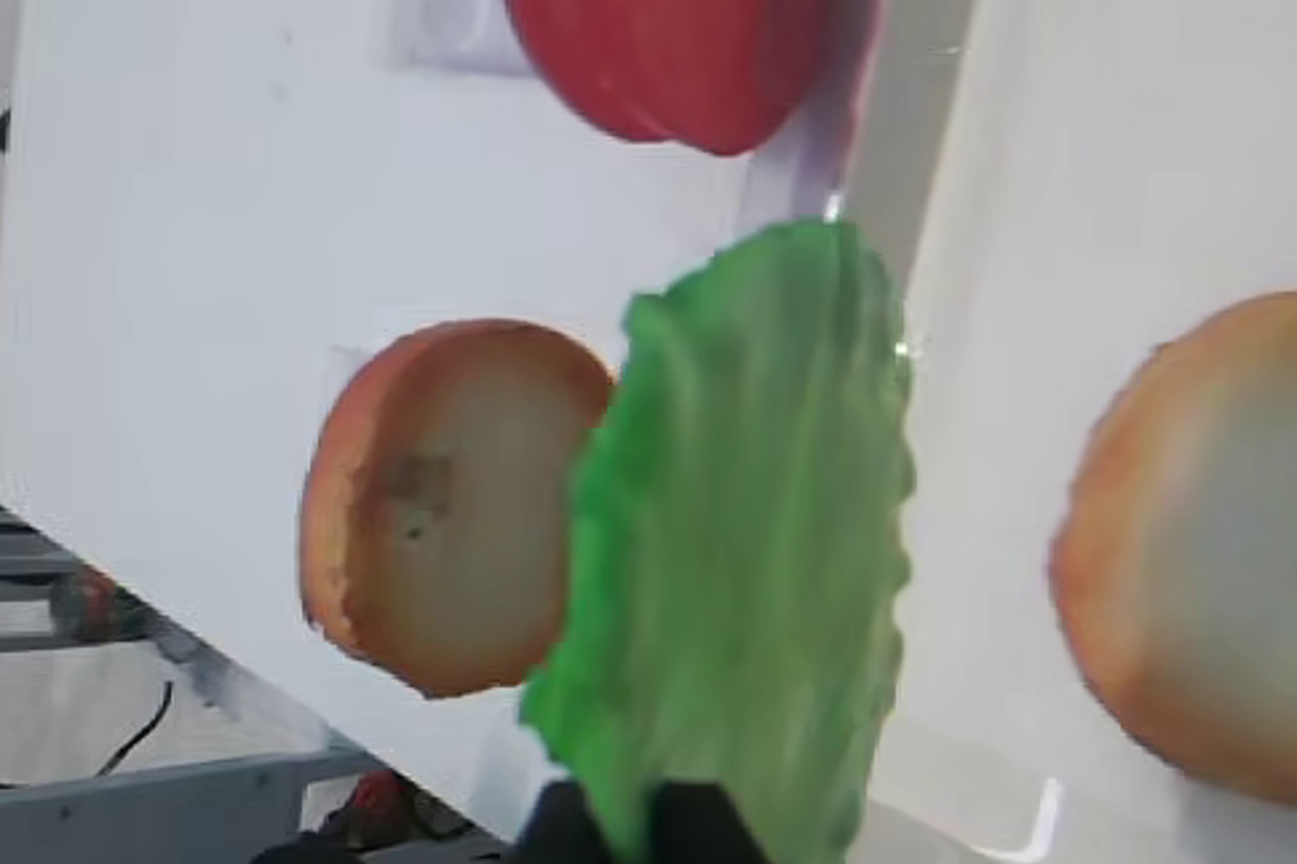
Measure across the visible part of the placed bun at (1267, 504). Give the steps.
Physical size ≈ 9.0 cm
Endpoints: (1267, 298), (1267, 798)
Size in the image = 798 - 298 = 500 px
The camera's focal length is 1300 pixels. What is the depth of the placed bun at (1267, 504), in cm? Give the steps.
Depth = focal length · physical size / size in the image = 1300 · 9.0 / 500 = 23.4 cm
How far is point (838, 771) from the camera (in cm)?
15.9
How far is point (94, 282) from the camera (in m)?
0.55
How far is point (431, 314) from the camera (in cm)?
41.6
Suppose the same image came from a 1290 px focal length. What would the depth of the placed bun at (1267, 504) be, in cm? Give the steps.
Depth = focal length · physical size / size in the image = 1290 · 9.0 / 500 = 23.2 cm
